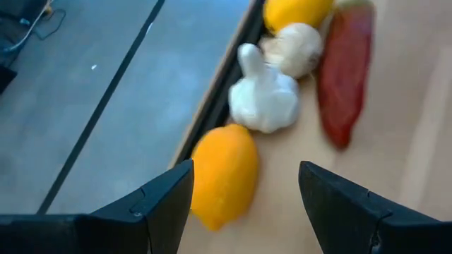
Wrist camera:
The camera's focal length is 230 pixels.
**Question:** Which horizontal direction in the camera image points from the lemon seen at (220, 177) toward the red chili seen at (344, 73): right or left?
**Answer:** right

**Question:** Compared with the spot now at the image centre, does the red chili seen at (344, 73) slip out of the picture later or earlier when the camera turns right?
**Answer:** later

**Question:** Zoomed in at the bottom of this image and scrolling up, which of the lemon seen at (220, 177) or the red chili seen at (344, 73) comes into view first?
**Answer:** the lemon

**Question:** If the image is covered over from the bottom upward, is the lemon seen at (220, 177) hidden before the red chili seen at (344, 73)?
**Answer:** yes

